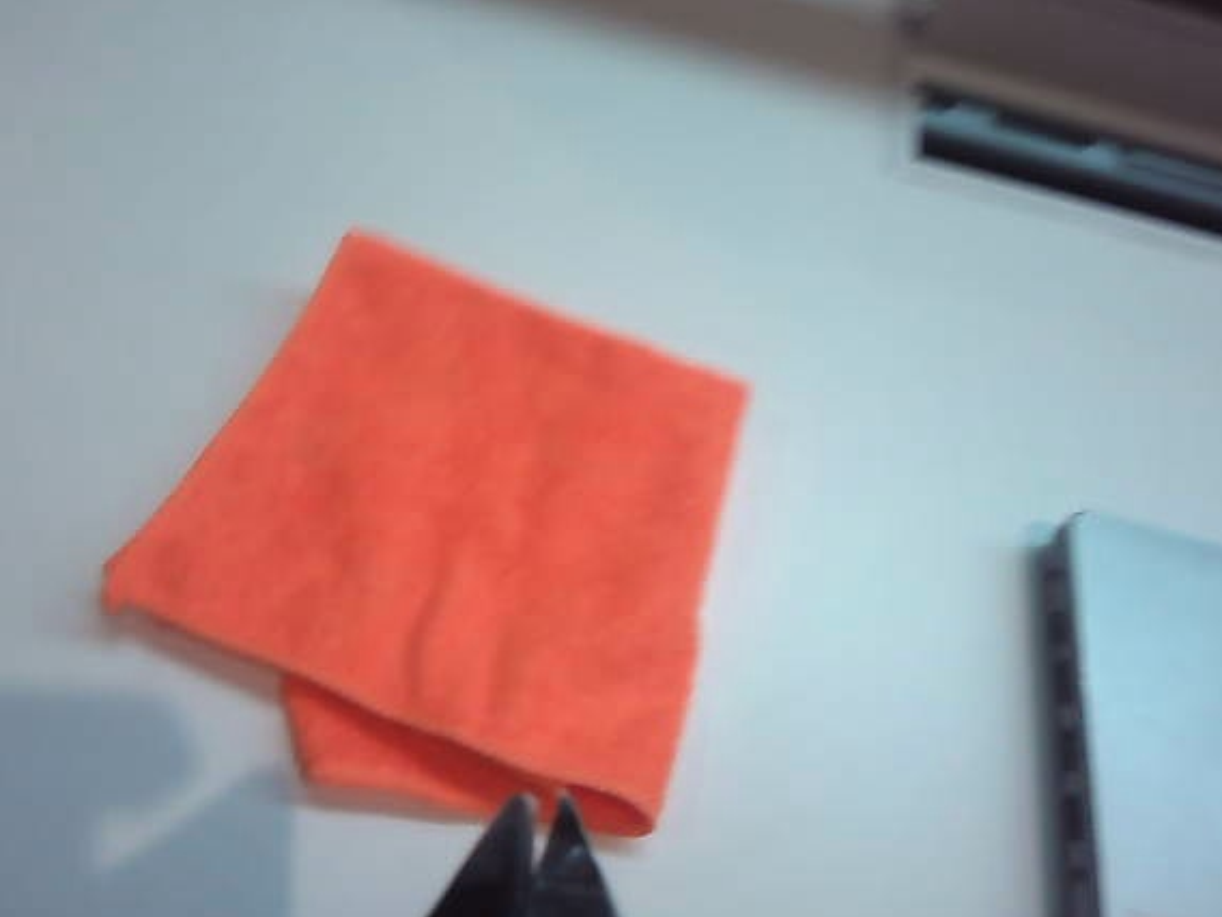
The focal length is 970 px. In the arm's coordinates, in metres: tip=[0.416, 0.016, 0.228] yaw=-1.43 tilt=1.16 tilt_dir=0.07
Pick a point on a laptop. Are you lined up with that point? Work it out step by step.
Laptop: at (1177, 735)
Where the gripper would land if lowered straight down: below the image
Offset right in the image ≈ 0.209 m
Offset up in the image ≈ 0.090 m
Image right, in the arm's axes = (cos(yaw), sin(yaw)) = (cos(-1.43), sin(-1.43)) = (0.140, -0.990)
Image up, in the arm's axes = (-sin(yaw), cos(yaw)) = (0.990, 0.140)
Move = offset right × image right + offset up × image up = 0.209 × (0.140, -0.990) + 0.090 × (0.990, 0.140) = (0.118, -0.194) m
Goal = tip + move = (0.416, 0.016) + (0.118, -0.194) = (0.534, -0.178) m
Length of the move = √(0.118² + (-0.194)²) = 0.227 m
Lined up (within 0.02 m)? 0.227 ≥ 0.02, so no
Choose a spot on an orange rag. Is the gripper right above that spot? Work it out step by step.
Orange rag: at (448, 584)
Where the gripper would land if lowered straight down: below the image
Offset right in the image ≈ -0.020 m
Offset up in the image ≈ 0.117 m
Image right, in the arm's axes = (cos(yaw), sin(yaw)) = (cos(-1.43), sin(-1.43)) = (0.140, -0.990)
Image up, in the arm's axes = (-sin(yaw), cos(yaw)) = (0.990, 0.140)
Move = offset right × image right + offset up × image up = -0.020 × (0.140, -0.990) + 0.117 × (0.990, 0.140) = (0.113, 0.036) m
Goal = tip + move = (0.416, 0.016) + (0.113, 0.036) = (0.529, 0.052) m
Length of the move = √(0.113² + 0.036²) = 0.119 m
Lined up (within 0.02 m)? 0.119 ≥ 0.02, so no
